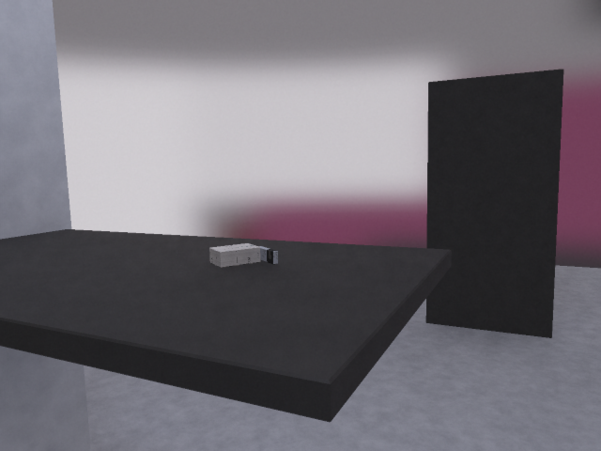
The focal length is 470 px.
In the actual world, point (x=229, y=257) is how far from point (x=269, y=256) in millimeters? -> 58
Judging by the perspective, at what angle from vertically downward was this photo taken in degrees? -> 83
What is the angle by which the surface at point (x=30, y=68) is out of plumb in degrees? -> 0
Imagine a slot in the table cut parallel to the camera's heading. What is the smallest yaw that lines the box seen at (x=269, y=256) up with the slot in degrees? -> 32
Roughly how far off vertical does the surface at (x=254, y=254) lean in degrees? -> 0
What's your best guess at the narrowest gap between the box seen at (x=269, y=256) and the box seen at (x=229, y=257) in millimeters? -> 6
